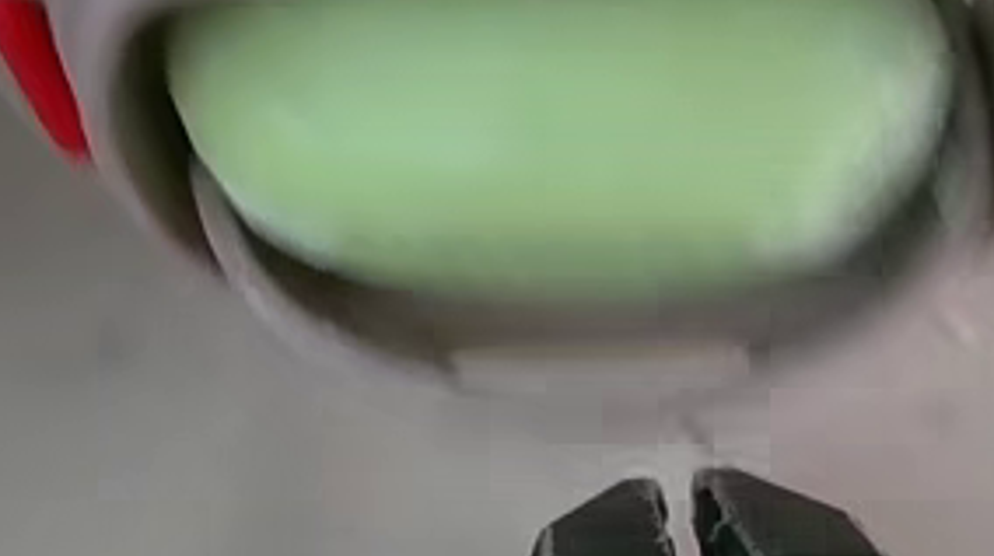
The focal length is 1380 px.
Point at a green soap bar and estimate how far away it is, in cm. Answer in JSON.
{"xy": [481, 131], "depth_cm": 7.6}
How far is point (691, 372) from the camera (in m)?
0.099
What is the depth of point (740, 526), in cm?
8.7
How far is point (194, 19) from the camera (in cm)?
7.8
